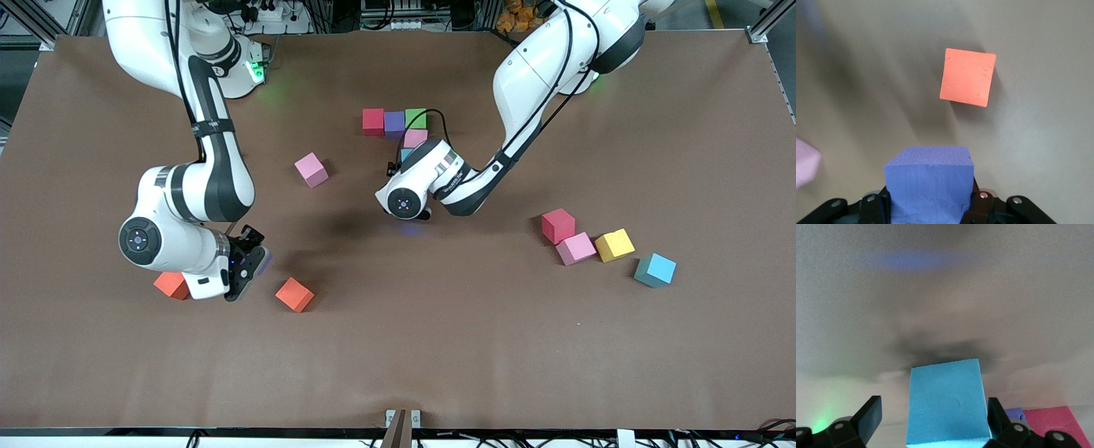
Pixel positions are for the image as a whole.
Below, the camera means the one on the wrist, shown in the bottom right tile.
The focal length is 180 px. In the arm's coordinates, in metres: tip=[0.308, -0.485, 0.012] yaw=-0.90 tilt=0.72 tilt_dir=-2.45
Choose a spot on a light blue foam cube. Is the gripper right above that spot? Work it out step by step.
Light blue foam cube: at (946, 403)
Spot straight below the gripper: (935, 382)
Error right in the picture ≈ 0.012 m
Error up in the picture ≈ 0.035 m, ignoring height (the point only appears below the landing spot because of the viewpoint)
Picture right, in the arm's axes = (cos(yaw), sin(yaw)) = (cos(-0.90), sin(-0.90)) = (0.622, -0.783)
Picture up, in the arm's axes = (-sin(yaw), cos(yaw)) = (0.783, 0.622)
Move = error right × picture right + error up × picture up = 0.012 × (0.622, -0.783) + 0.035 × (0.783, 0.622) = (0.035, 0.012) m
Goal = tip + move = (0.308, -0.485) + (0.035, 0.012) = (0.343, -0.473) m
Distance to move = √(0.035² + 0.012²) = 0.037 m
Lined up (within 0.02 m)? 0.037 ≥ 0.02, so no
